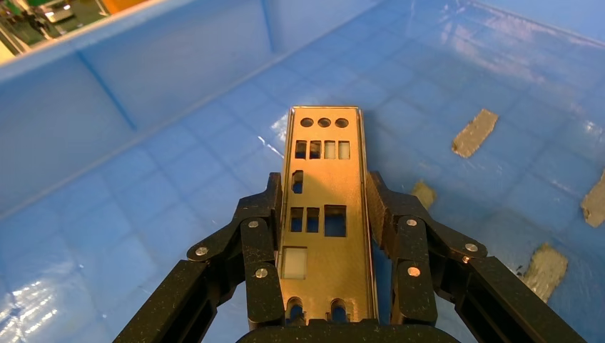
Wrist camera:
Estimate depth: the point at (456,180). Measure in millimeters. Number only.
183

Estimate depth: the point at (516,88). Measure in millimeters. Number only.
221

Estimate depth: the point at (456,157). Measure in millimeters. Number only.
192

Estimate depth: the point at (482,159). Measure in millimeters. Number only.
189

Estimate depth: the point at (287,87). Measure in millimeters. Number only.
241

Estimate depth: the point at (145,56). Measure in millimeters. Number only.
186

